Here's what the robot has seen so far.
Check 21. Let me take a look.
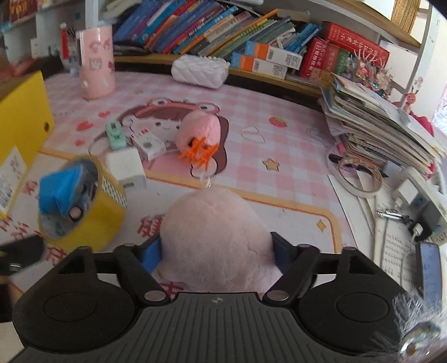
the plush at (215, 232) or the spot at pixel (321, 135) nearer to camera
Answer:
the plush at (215, 232)
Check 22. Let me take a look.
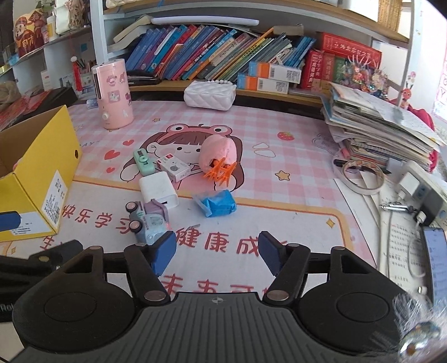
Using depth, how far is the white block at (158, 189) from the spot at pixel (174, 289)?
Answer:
about 0.134 m
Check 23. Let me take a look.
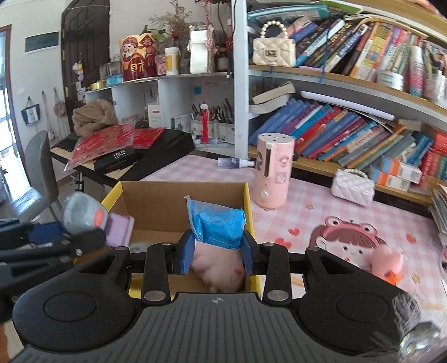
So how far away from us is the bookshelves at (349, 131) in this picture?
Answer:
about 0.541 m
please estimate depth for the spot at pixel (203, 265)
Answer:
about 0.280 m
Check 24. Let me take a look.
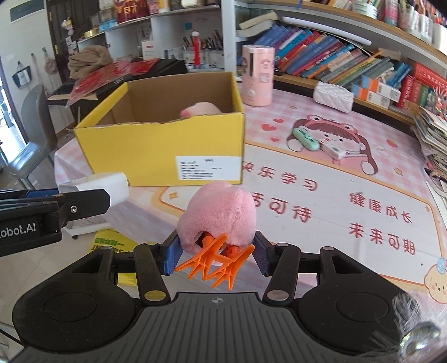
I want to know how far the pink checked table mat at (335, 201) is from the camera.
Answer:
about 0.287 m
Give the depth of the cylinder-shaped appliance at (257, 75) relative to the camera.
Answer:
about 0.468 m
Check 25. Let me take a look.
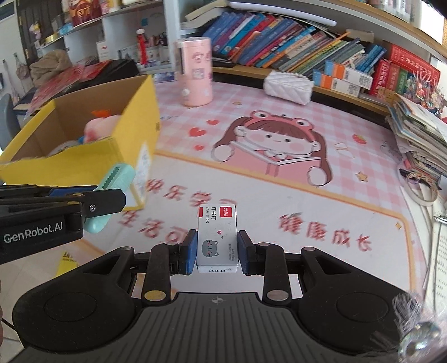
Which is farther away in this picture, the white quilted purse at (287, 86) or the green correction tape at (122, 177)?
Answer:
the white quilted purse
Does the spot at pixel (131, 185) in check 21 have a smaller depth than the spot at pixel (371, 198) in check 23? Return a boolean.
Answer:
true
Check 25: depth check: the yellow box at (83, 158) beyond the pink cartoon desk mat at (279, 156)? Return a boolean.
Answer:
false
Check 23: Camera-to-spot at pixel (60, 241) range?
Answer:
about 0.111 m
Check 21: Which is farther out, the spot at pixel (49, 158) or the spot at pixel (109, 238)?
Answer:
the spot at pixel (49, 158)
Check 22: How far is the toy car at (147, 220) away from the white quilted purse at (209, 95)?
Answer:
about 0.378 m
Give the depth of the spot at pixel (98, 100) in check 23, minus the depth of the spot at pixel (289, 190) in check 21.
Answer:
0.780 m
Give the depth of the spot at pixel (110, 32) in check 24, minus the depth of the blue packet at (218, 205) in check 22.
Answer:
0.611 m
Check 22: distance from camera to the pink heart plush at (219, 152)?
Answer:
about 0.289 m
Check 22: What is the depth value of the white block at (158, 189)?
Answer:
about 0.273 m
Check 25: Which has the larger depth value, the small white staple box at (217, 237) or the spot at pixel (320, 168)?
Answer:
the spot at pixel (320, 168)
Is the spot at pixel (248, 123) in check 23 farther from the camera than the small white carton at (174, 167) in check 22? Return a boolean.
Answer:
true
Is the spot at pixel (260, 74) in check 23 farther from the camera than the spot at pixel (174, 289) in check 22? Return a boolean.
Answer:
true
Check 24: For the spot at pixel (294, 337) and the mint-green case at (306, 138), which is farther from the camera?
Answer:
the mint-green case at (306, 138)
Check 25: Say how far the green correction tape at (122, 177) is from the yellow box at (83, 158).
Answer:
about 0.072 m
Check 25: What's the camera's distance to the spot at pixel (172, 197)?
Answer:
about 0.288 m
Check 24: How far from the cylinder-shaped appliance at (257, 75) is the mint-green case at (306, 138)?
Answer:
about 0.216 m
